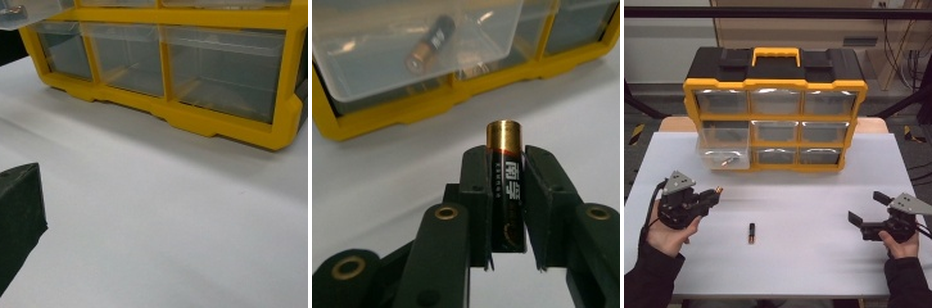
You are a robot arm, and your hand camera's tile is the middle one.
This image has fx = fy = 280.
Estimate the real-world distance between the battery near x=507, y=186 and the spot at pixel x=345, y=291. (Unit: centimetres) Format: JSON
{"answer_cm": 5.6}
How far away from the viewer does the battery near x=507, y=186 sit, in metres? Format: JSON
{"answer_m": 0.093}
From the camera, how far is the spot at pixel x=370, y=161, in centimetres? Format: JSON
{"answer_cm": 27.0}
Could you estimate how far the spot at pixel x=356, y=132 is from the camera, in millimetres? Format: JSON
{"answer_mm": 274}
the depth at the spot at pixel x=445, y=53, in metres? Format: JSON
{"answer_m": 0.166}
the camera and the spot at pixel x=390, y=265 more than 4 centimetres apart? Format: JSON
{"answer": true}
